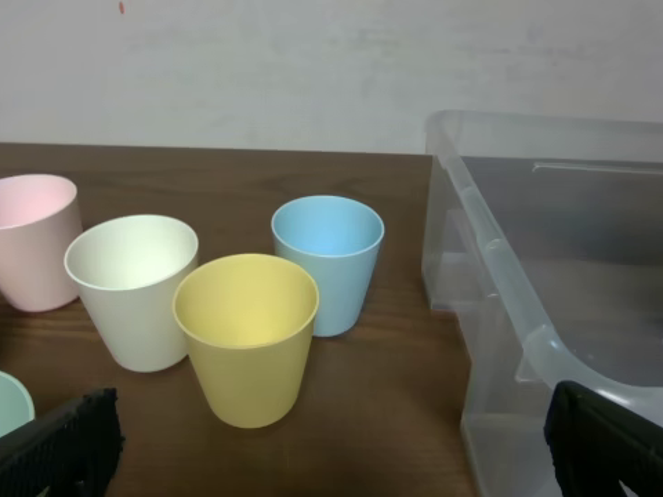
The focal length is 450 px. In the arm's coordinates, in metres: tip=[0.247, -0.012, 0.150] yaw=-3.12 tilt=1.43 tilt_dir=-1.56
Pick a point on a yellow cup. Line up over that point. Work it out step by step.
Yellow cup: pixel (246, 298)
Spot straight below the gripper: below the picture
Gap right in the picture: about -0.040 m
Gap up in the picture: about 0.154 m
Picture right, in the arm's axes = (cos(yaw), sin(yaw)) = (cos(-3.12), sin(-3.12)) = (-1.000, -0.022)
Picture up, in the arm's axes = (-sin(yaw), cos(yaw)) = (0.022, -1.000)
Move = gap right * picture right + gap up * picture up = -0.040 * (-1.000, -0.022) + 0.154 * (0.022, -1.000) = (0.043, -0.153) m
Goal = tip + move = (0.247, -0.012) + (0.043, -0.153) = (0.290, -0.165) m
Distance to move = sqrt(0.043^2 + (-0.153)^2) = 0.159 m
Already lined up (within 0.02 m)? 0.159 >= 0.02, so no
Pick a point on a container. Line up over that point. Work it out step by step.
Container: pixel (580, 289)
Spot straight below the gripper: below the picture
Gap right in the picture: about 0.235 m
Gap up in the picture: about 0.241 m
Picture right, in the arm's axes = (cos(yaw), sin(yaw)) = (cos(-3.12), sin(-3.12)) = (-1.000, -0.022)
Picture up, in the arm's axes = (-sin(yaw), cos(yaw)) = (0.022, -1.000)
Move = gap right * picture right + gap up * picture up = 0.235 * (-1.000, -0.022) + 0.241 * (0.022, -1.000) = (-0.230, -0.246) m
Goal = tip + move = (0.247, -0.012) + (-0.230, -0.246) = (0.017, -0.258) m
Distance to move = sqrt((-0.230)^2 + (-0.246)^2) = 0.337 m
Already lined up (within 0.02 m)? 0.337 >= 0.02, so no
